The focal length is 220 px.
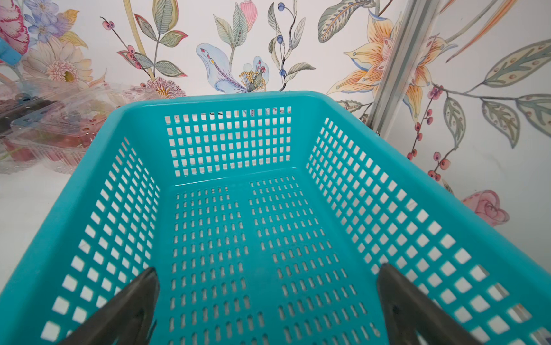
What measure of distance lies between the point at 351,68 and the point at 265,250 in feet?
1.26

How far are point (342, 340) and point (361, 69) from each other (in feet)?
1.43

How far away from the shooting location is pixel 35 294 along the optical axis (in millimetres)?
98

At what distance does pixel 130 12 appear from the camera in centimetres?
34.3

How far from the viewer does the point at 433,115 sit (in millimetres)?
382

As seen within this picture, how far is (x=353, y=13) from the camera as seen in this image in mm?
385

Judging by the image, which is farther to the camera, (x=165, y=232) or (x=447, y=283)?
(x=165, y=232)

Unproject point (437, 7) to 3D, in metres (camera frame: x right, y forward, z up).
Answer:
(0.271, 0.362, 0.258)

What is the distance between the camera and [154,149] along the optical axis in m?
0.26

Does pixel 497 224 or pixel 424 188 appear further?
pixel 497 224

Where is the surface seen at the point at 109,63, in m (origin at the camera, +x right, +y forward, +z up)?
(-0.317, 0.384, 0.193)

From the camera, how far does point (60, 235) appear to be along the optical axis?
4.63 inches

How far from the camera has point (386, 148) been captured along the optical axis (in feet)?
0.69

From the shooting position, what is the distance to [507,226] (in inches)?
11.20

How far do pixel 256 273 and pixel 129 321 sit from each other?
0.522 feet

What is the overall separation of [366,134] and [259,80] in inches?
11.08

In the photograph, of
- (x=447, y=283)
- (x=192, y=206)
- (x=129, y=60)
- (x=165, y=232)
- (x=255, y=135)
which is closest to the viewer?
(x=447, y=283)

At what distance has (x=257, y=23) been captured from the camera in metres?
0.38

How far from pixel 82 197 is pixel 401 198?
0.800ft

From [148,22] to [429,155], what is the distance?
53.8cm

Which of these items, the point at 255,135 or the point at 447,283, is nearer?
the point at 447,283

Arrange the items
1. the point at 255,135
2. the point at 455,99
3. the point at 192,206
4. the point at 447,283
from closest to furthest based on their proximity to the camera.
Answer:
the point at 447,283, the point at 192,206, the point at 255,135, the point at 455,99

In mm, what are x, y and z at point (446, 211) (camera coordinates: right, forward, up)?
(119, 159, -25)
